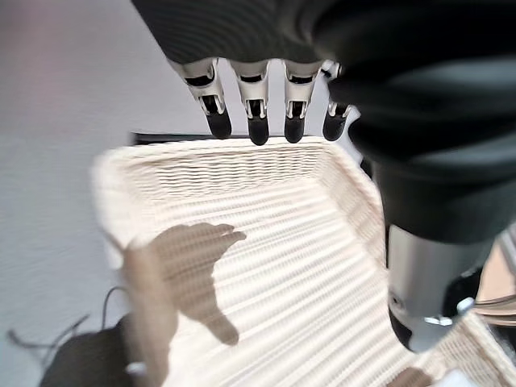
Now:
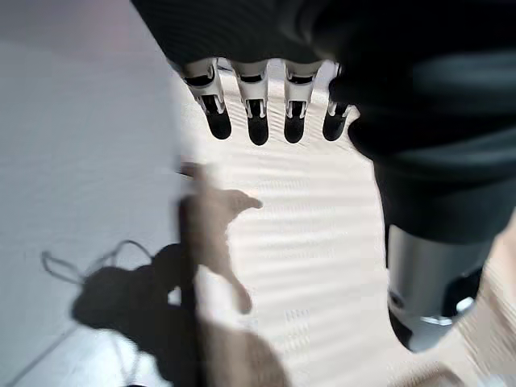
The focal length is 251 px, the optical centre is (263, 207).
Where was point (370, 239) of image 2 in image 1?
[335, 265]
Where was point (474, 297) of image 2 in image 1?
on the gripper
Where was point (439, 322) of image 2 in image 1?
on the gripper
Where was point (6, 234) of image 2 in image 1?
out of view
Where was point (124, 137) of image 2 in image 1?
[73, 224]
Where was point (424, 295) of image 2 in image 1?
on the gripper
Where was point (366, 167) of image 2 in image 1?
[319, 196]
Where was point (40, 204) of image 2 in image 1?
out of view
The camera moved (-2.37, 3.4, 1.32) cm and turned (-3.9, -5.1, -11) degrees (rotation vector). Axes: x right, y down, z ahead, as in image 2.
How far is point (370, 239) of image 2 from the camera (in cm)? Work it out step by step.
Match in image 1: (335, 265)
Lens distortion: small
With the camera's turn undone = (335, 265) rotated by (3.9, 5.1, 11) degrees = (347, 264)
Disparity in y = 264 - 239 = 25 px
Pixels from centre = 264 - 207 = 57 px
Depth = (focal length · move down - pixels from centre · move ahead) / disparity = (251 · 3.4 - 57 · 1.32) / 25 = (853.4 - 75.24) / 25 = 778.16 / 25 = 31.1 cm
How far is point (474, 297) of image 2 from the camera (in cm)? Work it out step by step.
Match in image 1: it moves with the camera, so can't triangulate
Depth by eye ≈ 7.3 cm
